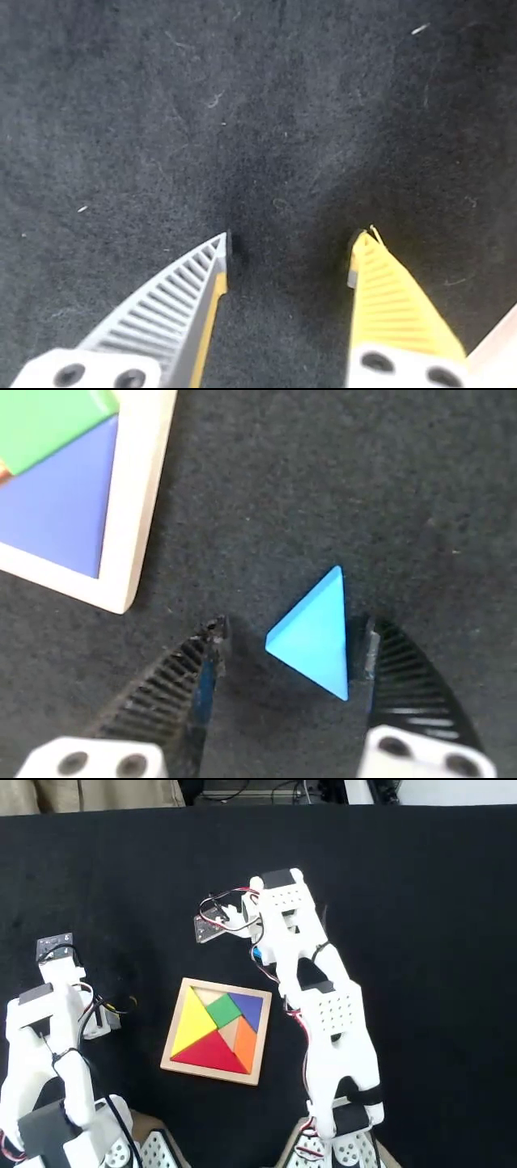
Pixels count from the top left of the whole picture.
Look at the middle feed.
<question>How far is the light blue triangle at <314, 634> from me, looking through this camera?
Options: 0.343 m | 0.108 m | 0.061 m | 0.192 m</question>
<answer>0.108 m</answer>
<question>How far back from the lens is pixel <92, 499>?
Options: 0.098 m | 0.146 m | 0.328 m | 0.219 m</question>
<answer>0.098 m</answer>
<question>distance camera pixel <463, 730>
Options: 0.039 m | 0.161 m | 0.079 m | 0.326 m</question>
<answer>0.079 m</answer>
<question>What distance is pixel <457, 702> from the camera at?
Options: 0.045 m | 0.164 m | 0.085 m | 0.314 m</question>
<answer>0.085 m</answer>
